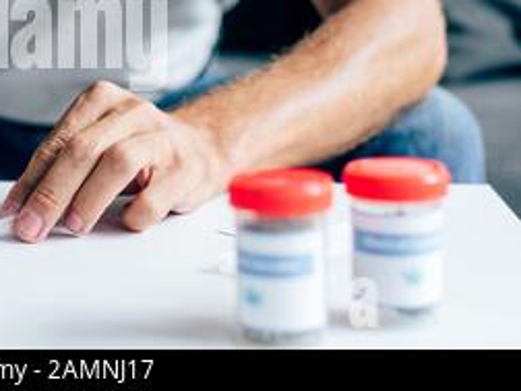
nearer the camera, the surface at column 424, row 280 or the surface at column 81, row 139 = surface at column 424, row 280
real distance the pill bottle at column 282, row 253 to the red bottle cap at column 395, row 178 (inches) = 2.8
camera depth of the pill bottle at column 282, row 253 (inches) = 36.2
